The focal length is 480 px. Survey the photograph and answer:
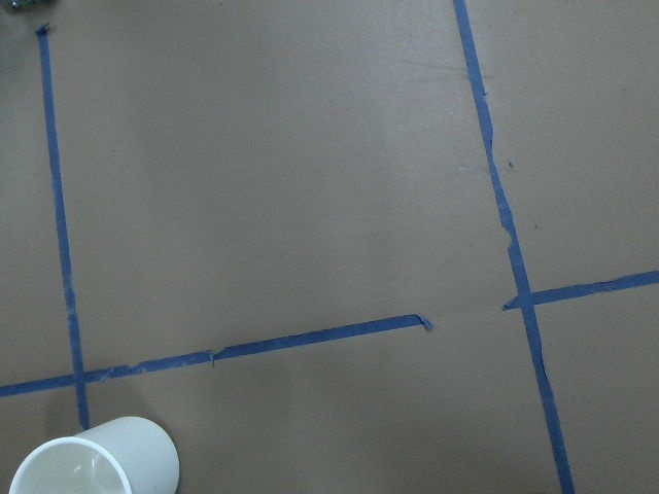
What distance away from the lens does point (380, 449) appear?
0.387 metres

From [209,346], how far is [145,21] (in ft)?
1.039

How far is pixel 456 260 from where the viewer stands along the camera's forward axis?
0.396 meters

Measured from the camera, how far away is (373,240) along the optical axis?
40.7 centimetres

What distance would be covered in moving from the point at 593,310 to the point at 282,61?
340 millimetres

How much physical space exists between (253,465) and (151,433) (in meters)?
0.088

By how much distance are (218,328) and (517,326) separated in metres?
0.250

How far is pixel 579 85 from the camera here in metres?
0.398

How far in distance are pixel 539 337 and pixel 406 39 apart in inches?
10.95

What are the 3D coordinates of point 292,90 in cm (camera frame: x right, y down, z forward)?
(-3.4, -14.1, 43.1)

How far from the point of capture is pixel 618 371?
0.370 m

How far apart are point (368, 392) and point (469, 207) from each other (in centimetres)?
17.6

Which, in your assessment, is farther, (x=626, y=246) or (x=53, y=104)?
(x=53, y=104)

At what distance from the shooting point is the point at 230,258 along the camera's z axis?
0.422 m

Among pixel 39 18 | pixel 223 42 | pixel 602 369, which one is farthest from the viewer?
pixel 39 18

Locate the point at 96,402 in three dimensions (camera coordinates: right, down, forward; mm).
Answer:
(-209, 140, 423)

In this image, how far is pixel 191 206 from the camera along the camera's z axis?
432 millimetres

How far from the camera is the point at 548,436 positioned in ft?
1.219

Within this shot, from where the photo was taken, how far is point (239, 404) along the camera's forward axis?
0.406m

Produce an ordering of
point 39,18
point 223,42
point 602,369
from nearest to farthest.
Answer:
1. point 602,369
2. point 223,42
3. point 39,18

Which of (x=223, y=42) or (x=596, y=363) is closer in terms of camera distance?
(x=596, y=363)

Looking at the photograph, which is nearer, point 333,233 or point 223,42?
point 333,233

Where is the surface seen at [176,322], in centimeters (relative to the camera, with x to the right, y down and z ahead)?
(-13.7, 6.8, 42.2)
